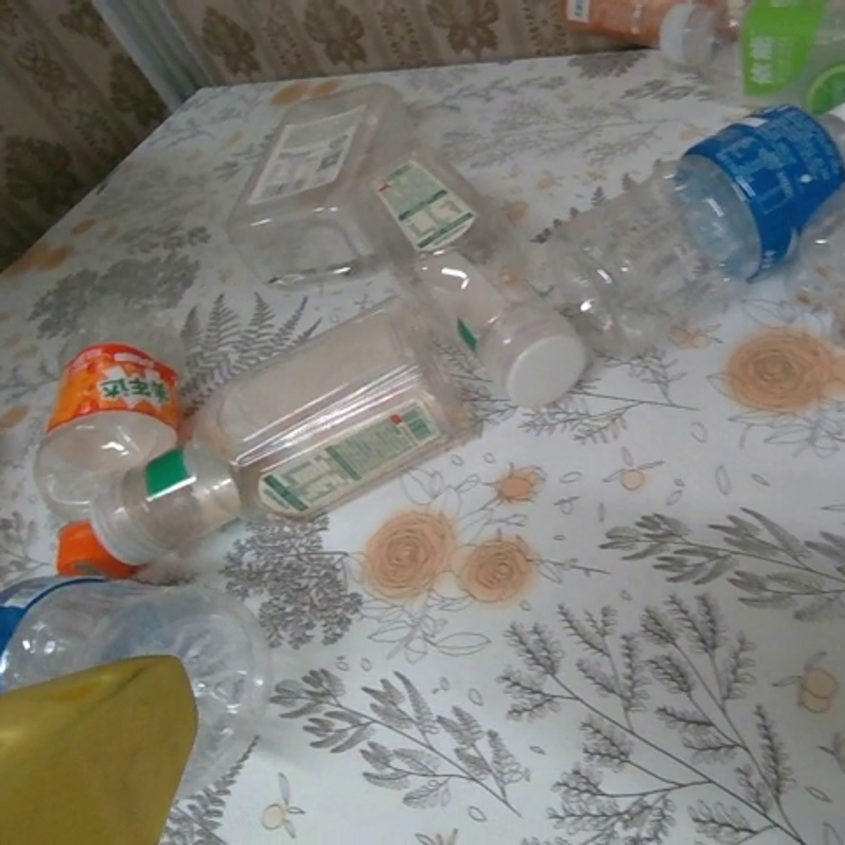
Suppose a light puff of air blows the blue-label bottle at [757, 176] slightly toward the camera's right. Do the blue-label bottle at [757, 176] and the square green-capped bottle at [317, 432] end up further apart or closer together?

further apart

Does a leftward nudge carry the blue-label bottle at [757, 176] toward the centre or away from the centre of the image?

toward the centre

